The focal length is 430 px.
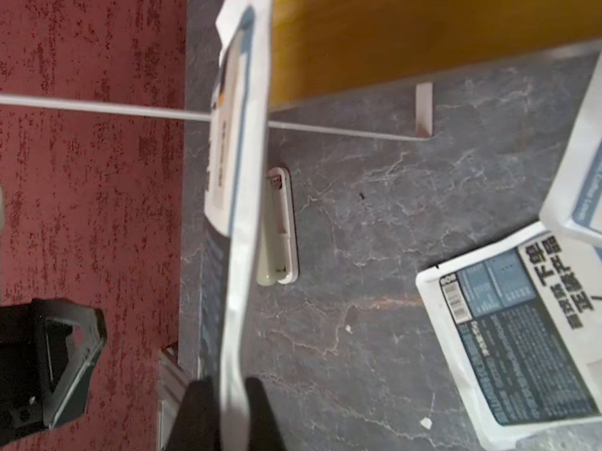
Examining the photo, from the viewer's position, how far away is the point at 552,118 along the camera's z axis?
0.260m

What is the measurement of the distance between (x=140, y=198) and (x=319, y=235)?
1.223 feet

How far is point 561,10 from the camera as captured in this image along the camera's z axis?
101 mm

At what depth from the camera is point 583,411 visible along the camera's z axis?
249 millimetres

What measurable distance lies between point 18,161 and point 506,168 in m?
0.571

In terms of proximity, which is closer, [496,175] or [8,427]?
[8,427]

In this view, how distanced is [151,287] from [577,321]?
0.579 metres

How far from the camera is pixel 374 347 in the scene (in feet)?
1.191

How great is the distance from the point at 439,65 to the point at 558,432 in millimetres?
228

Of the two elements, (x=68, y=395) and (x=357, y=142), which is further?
(x=357, y=142)

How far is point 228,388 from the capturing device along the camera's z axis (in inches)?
3.17

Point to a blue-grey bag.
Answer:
(241,186)

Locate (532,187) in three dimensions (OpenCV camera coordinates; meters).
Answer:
(0.128, -0.023, 0.272)

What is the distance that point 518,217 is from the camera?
0.913 ft

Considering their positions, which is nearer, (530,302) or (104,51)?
(530,302)

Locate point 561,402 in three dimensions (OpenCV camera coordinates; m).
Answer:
(0.126, 0.080, 0.256)

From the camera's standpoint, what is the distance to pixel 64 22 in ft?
1.775

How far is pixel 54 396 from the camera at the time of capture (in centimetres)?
22.0
